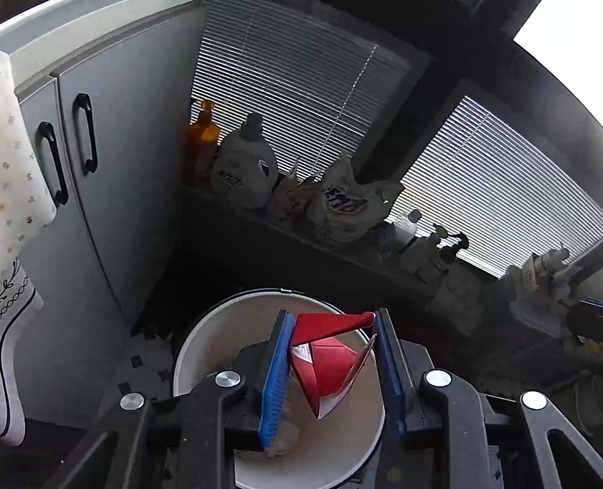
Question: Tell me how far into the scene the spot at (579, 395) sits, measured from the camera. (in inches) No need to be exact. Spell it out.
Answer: forty inches

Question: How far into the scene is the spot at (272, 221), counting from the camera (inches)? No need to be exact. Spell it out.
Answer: thirty-three inches

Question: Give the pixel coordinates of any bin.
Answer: (207, 348)

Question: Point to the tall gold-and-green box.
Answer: no tall gold-and-green box in view

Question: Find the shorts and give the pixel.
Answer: not in this picture

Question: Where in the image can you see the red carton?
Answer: (328, 364)

